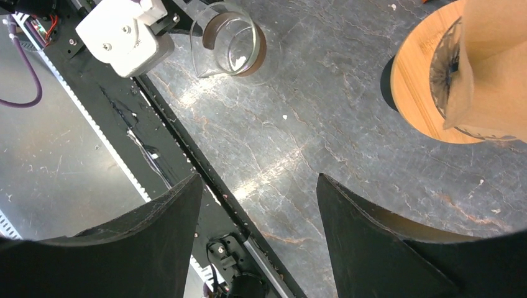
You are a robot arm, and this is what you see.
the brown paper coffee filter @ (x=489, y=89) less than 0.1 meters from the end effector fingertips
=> No.
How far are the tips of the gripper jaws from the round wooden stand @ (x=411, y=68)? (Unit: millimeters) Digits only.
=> 179
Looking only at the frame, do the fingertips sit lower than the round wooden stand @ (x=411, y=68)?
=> Yes.
